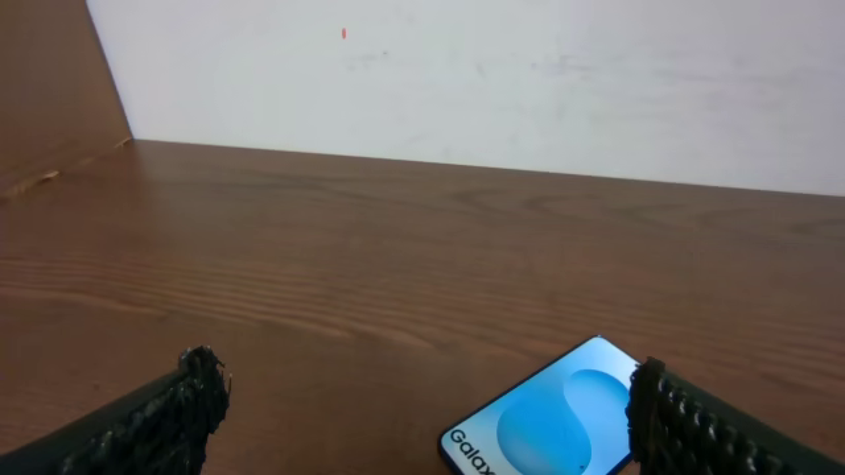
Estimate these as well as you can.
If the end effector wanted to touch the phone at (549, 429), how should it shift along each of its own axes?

Right 77mm, down 151mm, forward 115mm.

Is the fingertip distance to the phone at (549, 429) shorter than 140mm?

Nope.

